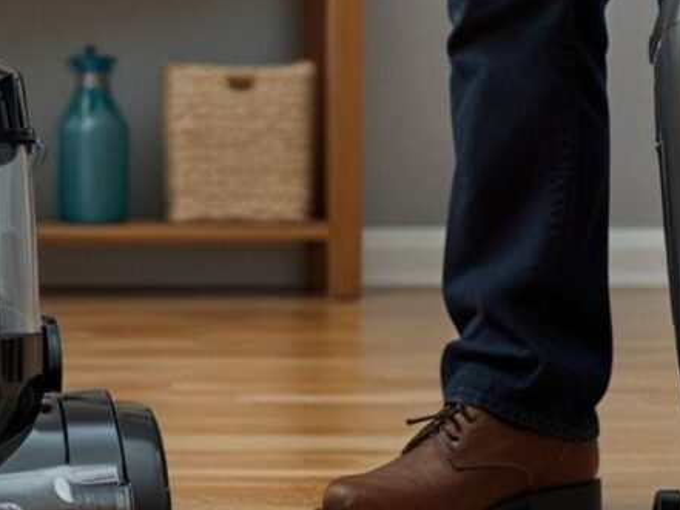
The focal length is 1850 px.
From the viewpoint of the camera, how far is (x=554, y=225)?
1.27 metres

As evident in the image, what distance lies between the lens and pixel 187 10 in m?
3.31

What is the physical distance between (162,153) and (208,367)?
1202 mm

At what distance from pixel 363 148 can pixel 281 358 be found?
42.8 inches

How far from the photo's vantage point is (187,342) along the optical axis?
7.89ft

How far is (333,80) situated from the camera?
9.84 feet

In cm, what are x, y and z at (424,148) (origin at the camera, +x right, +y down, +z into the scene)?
(15, -19, 332)

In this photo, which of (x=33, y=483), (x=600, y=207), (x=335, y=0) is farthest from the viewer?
(x=335, y=0)

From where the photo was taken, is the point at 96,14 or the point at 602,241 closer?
the point at 602,241

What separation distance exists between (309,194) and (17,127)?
6.59ft

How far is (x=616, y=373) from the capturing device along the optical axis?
2130mm

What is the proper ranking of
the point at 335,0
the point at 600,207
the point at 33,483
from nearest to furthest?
the point at 33,483 → the point at 600,207 → the point at 335,0

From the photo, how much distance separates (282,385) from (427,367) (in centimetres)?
24

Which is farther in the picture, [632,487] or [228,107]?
[228,107]

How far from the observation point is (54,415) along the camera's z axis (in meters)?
1.10

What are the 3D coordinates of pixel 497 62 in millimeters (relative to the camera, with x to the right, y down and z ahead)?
(108, -133, 1275)

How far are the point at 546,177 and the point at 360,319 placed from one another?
1442mm

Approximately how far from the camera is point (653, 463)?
5.01 ft

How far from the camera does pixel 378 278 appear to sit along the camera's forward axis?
331 cm

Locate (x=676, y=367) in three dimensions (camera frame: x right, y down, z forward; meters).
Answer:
(0.40, 0.13, 2.19)

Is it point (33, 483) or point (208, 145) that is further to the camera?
point (208, 145)

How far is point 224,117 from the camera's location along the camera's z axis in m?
3.02

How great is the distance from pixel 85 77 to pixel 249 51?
1.18ft
